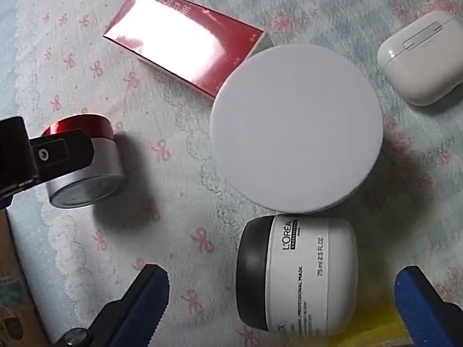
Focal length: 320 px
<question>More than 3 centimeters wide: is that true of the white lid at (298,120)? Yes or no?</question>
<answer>yes</answer>
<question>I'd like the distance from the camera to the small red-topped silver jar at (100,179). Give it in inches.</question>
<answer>around 6.4 inches</answer>
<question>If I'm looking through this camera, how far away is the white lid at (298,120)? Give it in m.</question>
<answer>around 0.119 meters</answer>
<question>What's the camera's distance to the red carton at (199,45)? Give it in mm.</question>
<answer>around 149 millimeters</answer>
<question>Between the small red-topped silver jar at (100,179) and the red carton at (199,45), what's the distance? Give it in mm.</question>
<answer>around 93 millimeters</answer>
